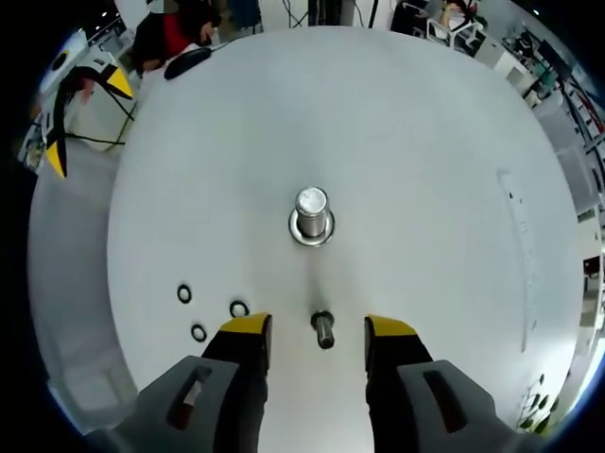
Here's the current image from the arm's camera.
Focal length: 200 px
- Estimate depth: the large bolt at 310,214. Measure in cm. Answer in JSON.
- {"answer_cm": 10.8}
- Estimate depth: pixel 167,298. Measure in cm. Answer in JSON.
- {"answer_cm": 16.0}
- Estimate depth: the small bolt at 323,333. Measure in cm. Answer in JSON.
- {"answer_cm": 10.7}
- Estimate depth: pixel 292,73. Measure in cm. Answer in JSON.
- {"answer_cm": 22.5}
